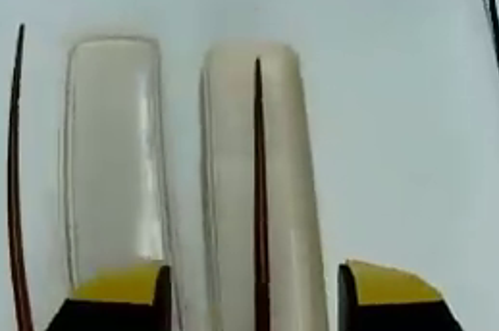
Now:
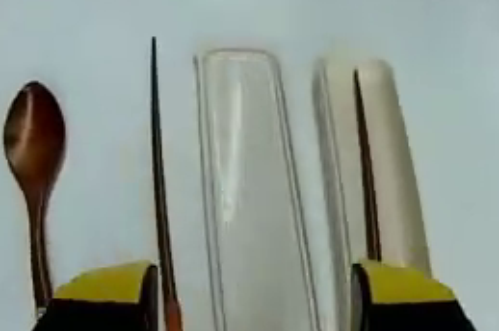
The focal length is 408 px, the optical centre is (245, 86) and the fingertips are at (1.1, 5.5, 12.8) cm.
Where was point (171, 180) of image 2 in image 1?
[26, 189]
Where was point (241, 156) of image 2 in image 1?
[105, 163]
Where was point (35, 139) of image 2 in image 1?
out of view
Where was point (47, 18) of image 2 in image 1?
out of view
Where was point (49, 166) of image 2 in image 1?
out of view
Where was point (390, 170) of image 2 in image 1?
[286, 173]
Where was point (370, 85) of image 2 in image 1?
[271, 76]
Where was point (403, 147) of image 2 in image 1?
[304, 147]
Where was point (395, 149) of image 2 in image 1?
[295, 149]
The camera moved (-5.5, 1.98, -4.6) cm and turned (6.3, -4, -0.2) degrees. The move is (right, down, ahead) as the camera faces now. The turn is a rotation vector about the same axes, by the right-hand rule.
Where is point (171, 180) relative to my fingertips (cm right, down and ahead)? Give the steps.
Same point in image 1: (26, 189)
Lens distortion: too large to triangulate
Depth ≈ 22.7 cm
Right of the camera ≈ -4.3 cm
Down from the camera ≈ 5.4 cm
From the fingertips = (right, down, depth) − fingertips = (-4.3, 5.4, 22.7) − (1.1, 5.5, 12.8) = (-5.4, -0.1, 9.9) cm
Between the fingers? no
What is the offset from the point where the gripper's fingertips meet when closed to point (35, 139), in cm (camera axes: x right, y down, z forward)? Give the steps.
Same point in image 1: out of view, so can't triangulate
Depth ≈ 20.9 cm
Right of the camera ≈ -11.9 cm
Down from the camera ≈ 3.0 cm
From the fingertips = (right, down, depth) − fingertips = (-11.9, 3.0, 20.9) − (1.1, 5.5, 12.8) = (-13.0, -2.5, 8.1) cm
Between the fingers? no
